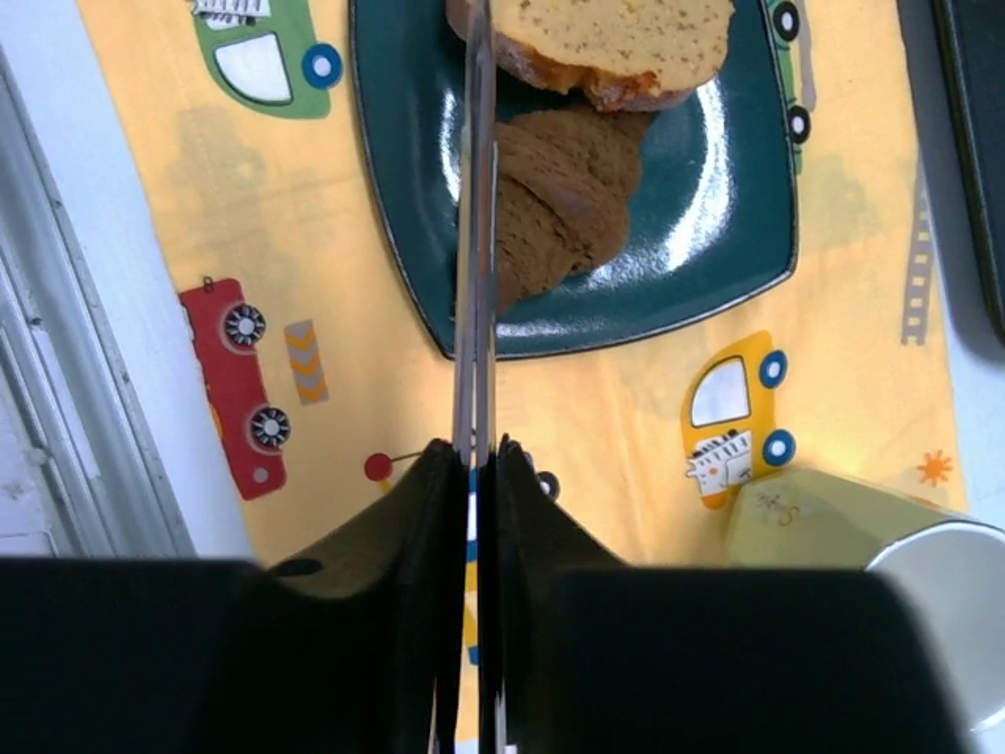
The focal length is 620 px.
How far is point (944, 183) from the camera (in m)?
0.300
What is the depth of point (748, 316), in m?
0.300
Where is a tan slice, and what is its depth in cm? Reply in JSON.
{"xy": [633, 54], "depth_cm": 22.5}
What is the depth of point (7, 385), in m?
0.282
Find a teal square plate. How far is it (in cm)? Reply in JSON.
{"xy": [713, 204], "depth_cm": 27.6}
